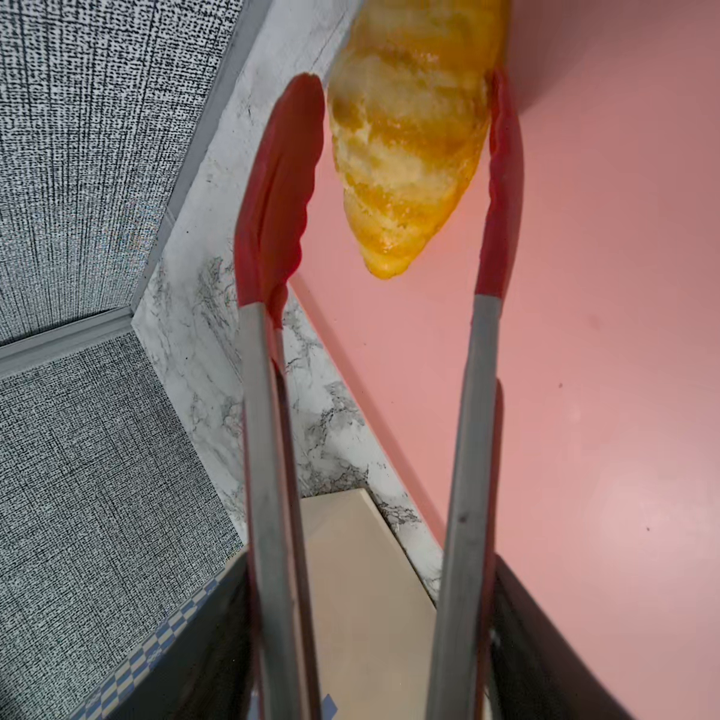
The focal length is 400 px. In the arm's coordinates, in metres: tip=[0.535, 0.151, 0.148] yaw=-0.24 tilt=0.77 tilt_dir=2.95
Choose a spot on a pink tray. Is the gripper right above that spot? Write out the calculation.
Pink tray: at (716, 374)
Spot straight below the gripper: (570, 361)
Gap right in the picture ≈ 0.047 m
Gap up in the picture ≈ 0.015 m, after correcting for the viewing angle (in raw pixels, the point is below the landing spot)
Picture right, in the arm's axes = (cos(yaw), sin(yaw)) = (cos(-0.24), sin(-0.24)) = (0.971, -0.238)
Picture up, in the arm's axes = (-sin(yaw), cos(yaw)) = (0.238, 0.971)
Move = gap right × picture right + gap up × picture up = 0.047 × (0.971, -0.238) + 0.015 × (0.238, 0.971) = (0.049, 0.003) m
Goal = tip + move = (0.535, 0.151) + (0.049, 0.003) = (0.584, 0.154) m
Length of the move = √(0.049² + 0.003²) = 0.049 m
Lined up (within 0.02 m)? 0.049 ≥ 0.02, so no
